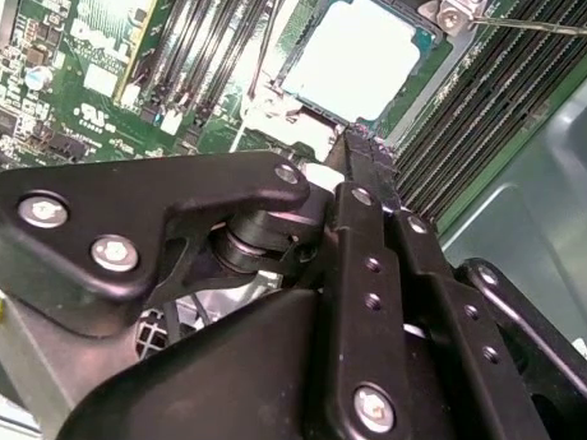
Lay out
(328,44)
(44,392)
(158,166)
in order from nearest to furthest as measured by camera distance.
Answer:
(44,392), (158,166), (328,44)

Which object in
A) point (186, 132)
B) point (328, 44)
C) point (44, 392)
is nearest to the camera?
point (44, 392)

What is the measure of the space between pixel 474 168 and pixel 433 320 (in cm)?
16.2

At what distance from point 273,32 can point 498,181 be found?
12.7 centimetres

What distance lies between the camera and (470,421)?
73mm

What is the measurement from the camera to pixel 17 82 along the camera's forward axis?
0.237m

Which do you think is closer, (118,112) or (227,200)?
(227,200)

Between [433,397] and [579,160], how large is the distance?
16.3 cm

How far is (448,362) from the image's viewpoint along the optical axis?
0.274 ft

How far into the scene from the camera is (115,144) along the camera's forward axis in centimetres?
25.2

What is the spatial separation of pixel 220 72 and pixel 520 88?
132mm

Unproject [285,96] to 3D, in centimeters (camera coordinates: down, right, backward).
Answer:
(-5.5, -0.4, -22.4)

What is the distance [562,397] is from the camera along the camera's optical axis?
0.315 feet

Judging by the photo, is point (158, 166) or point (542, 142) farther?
point (542, 142)

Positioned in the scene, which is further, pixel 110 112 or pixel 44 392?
pixel 110 112

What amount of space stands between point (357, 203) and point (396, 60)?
11.4cm

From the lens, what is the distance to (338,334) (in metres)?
0.072

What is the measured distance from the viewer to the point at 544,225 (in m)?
0.202

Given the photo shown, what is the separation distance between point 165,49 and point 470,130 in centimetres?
14.1

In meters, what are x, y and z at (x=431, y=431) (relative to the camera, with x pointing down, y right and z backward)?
(0.030, 0.020, -0.073)

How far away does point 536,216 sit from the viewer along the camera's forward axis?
208 mm

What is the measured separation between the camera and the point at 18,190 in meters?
0.073

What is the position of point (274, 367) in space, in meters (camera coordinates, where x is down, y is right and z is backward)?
(0.020, -0.003, -0.071)
